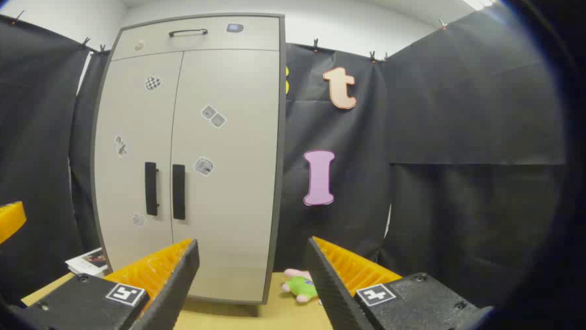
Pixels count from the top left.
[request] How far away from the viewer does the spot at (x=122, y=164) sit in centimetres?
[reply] 39.9 centimetres.
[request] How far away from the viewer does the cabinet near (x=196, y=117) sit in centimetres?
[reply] 44.0 centimetres.
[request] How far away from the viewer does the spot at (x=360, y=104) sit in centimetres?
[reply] 114.1 centimetres.
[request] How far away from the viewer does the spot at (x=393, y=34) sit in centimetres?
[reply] 124.1 centimetres.
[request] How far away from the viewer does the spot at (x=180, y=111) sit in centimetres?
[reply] 43.1 centimetres.
